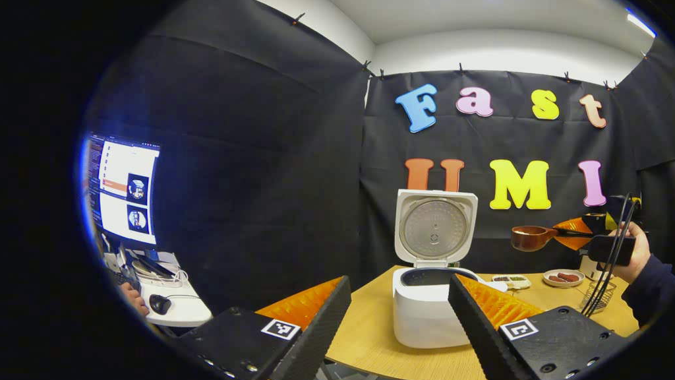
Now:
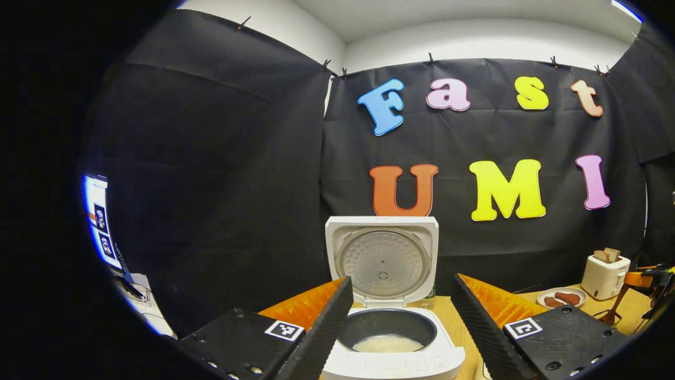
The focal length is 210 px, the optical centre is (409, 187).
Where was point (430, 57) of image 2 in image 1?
[460, 66]
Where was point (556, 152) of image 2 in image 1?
[562, 156]
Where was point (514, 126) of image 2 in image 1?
[528, 132]
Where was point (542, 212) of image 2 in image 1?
[548, 205]
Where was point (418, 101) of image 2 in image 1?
[448, 105]
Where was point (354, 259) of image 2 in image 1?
[414, 223]
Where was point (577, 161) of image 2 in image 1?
[580, 165]
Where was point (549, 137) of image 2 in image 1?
[557, 143]
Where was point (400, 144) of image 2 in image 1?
[432, 141]
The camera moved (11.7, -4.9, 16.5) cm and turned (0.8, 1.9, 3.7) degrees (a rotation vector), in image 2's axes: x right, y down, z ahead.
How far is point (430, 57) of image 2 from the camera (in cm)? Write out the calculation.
Match in image 1: (460, 66)
Lens distortion: too large to triangulate
Estimated depth ≈ 100.6 cm
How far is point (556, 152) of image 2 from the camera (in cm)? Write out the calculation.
Match in image 1: (562, 156)
Lens distortion: too large to triangulate
Estimated depth ≈ 81.4 cm
